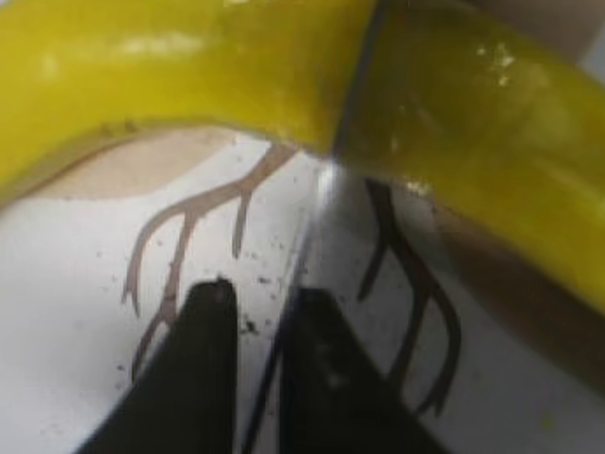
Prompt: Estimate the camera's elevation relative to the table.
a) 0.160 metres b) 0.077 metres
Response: a

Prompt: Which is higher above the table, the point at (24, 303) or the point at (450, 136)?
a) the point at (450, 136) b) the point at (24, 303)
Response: a

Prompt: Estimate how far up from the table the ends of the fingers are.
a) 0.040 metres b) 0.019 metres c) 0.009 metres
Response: a

